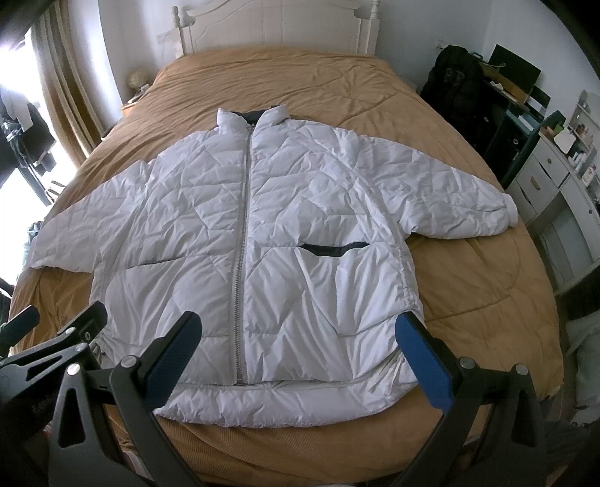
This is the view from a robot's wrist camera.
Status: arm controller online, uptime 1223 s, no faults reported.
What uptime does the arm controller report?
1223 s
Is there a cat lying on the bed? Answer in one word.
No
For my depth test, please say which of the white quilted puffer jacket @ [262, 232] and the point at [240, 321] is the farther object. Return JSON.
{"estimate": "white quilted puffer jacket @ [262, 232]"}
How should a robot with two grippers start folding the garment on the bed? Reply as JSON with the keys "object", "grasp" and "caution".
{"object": "white puffer jacket", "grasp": "pinch one sleeve near its cuff and fold it inward across the front", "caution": "grip the padded fabric gently and avoid snagging the zipper"}
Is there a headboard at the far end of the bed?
Yes, a white one.
